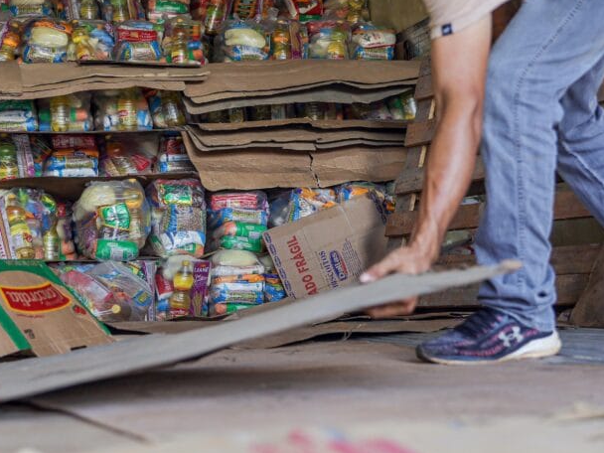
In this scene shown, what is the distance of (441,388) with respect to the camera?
1.56 metres

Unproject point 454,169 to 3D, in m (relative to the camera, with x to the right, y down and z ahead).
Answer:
(0.29, -0.11, 1.83)

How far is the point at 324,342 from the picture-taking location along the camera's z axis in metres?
2.81

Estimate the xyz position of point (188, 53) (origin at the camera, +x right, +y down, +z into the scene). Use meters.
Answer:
(-0.51, -0.78, 4.18)

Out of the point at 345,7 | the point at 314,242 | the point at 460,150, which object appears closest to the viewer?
the point at 460,150

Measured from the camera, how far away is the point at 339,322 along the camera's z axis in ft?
10.3

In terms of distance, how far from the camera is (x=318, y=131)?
430 cm

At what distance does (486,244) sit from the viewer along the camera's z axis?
2.10 metres

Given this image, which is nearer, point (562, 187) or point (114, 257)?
point (562, 187)

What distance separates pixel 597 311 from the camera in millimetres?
2905

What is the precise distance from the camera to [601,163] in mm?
2431

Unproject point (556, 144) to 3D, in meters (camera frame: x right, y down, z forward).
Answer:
(0.61, -0.20, 2.28)

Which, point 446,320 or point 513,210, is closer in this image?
point 513,210

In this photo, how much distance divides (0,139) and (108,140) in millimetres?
494

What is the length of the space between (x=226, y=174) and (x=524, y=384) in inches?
107

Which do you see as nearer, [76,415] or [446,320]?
[76,415]

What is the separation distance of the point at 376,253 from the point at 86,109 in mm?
1443

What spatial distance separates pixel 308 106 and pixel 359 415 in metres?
3.34

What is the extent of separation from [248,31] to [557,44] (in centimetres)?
256

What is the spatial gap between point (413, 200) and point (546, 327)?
1.89m

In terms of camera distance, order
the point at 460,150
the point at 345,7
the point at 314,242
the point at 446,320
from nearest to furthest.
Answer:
the point at 460,150 → the point at 446,320 → the point at 314,242 → the point at 345,7

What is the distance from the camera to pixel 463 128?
6.02 feet

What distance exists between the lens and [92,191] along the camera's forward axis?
4164mm
